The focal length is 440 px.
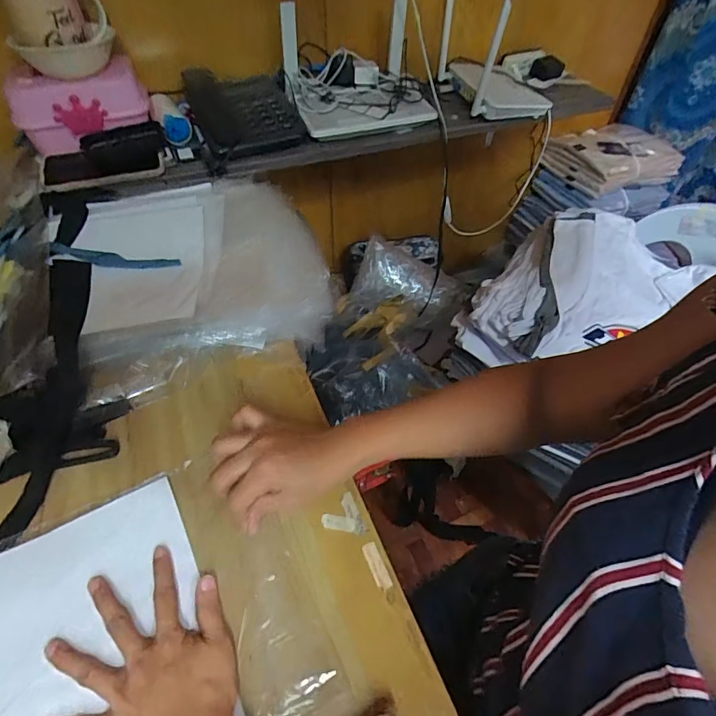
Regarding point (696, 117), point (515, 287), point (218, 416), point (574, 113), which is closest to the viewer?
point (218, 416)

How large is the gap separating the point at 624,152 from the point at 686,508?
1.110m

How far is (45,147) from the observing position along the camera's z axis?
0.624 meters

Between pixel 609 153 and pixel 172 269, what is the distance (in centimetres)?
100.1

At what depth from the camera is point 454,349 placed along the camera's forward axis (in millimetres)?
828

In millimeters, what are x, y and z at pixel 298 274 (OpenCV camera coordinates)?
(-72, -102, 535)

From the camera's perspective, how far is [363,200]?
3.370 ft

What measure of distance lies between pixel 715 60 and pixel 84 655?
1649 mm

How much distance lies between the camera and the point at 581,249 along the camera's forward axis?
0.815 metres

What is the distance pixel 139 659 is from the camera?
316mm

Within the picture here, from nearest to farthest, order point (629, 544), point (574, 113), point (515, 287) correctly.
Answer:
point (629, 544)
point (515, 287)
point (574, 113)

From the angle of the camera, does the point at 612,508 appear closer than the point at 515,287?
Yes

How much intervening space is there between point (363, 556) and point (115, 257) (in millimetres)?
447

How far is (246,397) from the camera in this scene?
0.471 m

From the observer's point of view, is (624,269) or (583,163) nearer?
(624,269)

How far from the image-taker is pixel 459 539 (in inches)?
48.46

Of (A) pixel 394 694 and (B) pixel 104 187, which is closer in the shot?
(A) pixel 394 694

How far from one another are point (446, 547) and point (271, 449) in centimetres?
103.2

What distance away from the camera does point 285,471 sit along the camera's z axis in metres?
0.333

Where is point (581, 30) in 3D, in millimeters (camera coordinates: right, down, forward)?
(479, -705, 927)

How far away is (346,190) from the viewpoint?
971 millimetres

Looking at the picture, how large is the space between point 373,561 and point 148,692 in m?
0.177

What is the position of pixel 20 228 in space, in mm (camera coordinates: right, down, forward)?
(-415, -160, 541)
